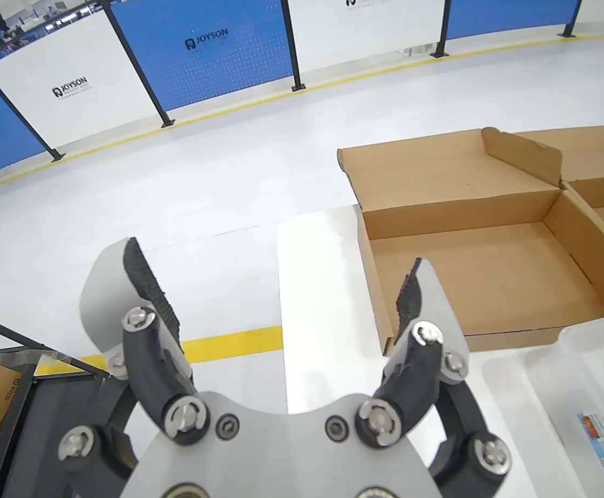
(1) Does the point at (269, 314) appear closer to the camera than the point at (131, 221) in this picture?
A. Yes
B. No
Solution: A
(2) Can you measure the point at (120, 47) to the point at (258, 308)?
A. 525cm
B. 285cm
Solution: B
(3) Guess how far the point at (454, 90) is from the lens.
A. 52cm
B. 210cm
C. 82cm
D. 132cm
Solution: B
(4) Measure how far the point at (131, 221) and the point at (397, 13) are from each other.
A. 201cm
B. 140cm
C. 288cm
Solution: C
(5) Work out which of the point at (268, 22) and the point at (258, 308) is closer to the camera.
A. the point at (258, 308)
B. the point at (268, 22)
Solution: A
